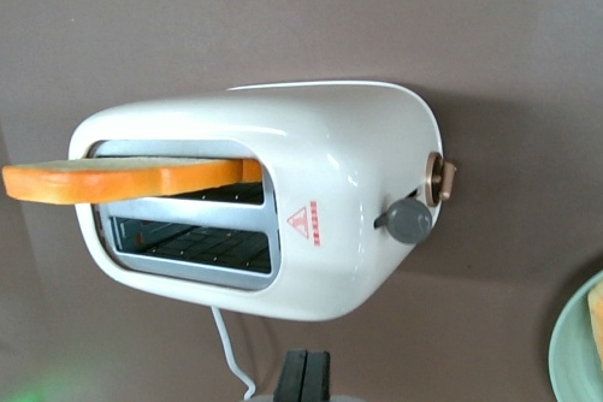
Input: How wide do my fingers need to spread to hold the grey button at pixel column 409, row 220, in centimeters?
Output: Approximately 2.4 cm.
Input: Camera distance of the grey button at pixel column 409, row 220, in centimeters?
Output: Approximately 23.6 cm.
